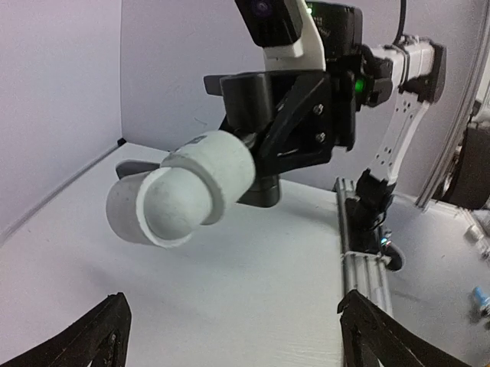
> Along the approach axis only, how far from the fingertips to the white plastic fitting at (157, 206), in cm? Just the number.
2.0
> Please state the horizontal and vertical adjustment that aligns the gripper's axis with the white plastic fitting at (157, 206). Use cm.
3.1 left and 3.6 up
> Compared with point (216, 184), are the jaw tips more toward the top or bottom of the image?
bottom
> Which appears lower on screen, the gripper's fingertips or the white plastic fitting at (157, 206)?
the gripper's fingertips
